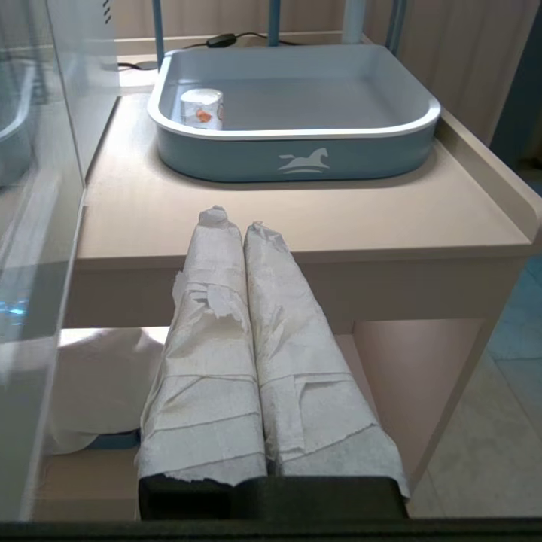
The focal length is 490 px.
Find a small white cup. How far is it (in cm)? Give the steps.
Pixel: (201, 108)
Edges: (177, 109), (223, 109)
Span in pixels = 223 - 177 = 46 px
True span: about 5.6 cm
Distance from the camera = focal length * true span / span in pixels = 490 * 5.6 / 46 = 59.7 cm
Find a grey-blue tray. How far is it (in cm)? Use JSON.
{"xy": [302, 155], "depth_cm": 53.5}
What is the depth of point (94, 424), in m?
0.79
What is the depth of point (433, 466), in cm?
119.4
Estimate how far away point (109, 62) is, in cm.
68.5
